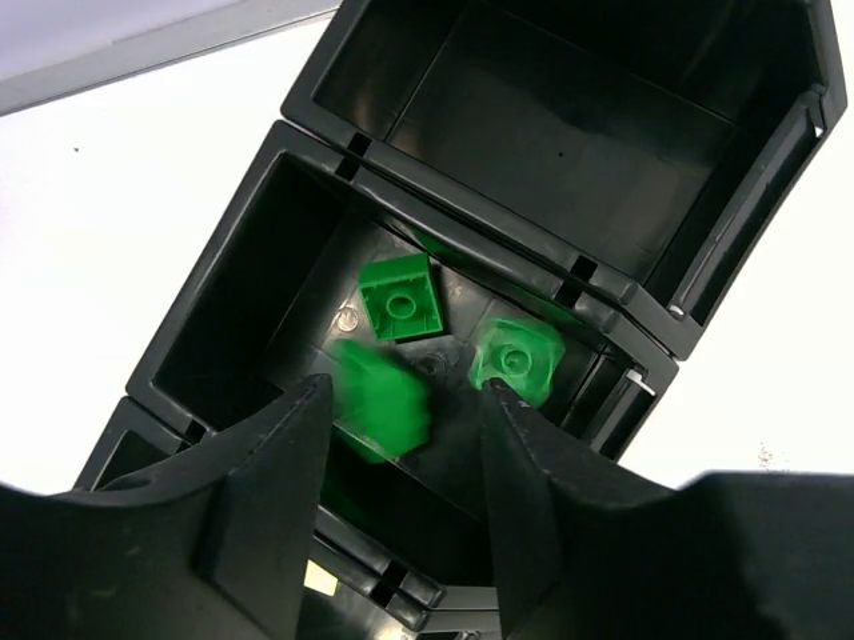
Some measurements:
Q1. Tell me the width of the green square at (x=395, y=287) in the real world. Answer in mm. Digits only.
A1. 33

